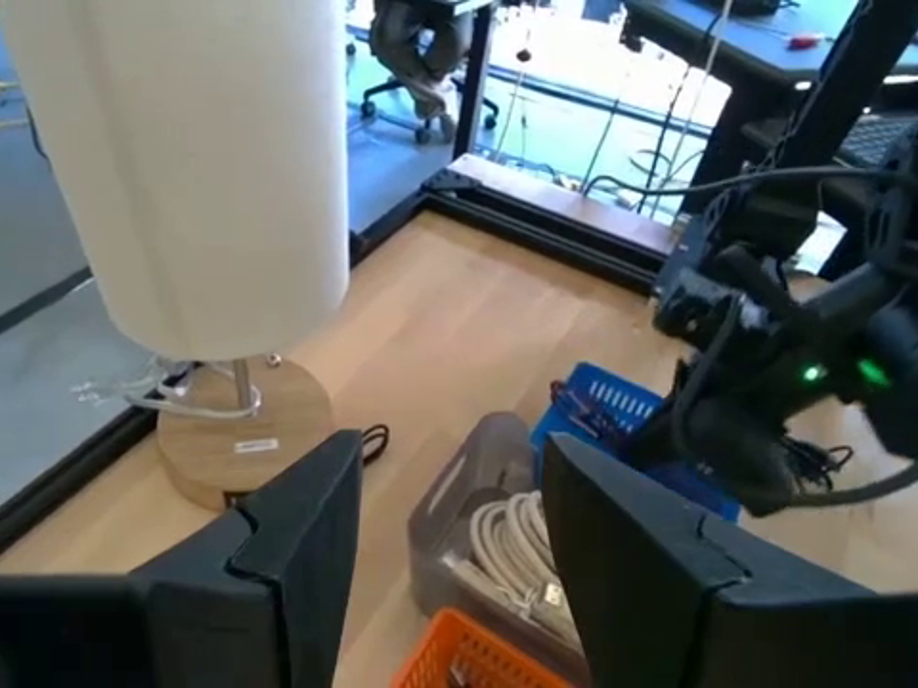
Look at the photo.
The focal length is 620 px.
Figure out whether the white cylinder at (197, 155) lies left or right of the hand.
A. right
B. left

B

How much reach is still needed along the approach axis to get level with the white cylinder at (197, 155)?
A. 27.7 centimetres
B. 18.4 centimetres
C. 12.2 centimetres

B

